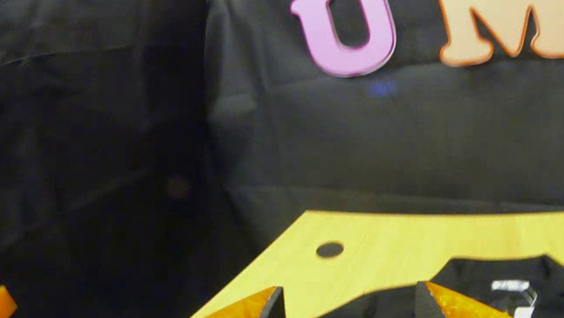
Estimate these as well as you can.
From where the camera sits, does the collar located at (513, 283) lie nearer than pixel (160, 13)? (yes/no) yes
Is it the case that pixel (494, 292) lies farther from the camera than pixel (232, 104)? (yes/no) no
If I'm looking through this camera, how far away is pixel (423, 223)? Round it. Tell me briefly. Estimated at 50 cm.
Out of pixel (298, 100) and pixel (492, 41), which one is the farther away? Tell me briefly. Pixel (298, 100), by depth.
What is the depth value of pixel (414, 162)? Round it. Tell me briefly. 62 cm, roughly.
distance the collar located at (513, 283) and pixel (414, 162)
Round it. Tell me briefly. Straight line: 41 cm.
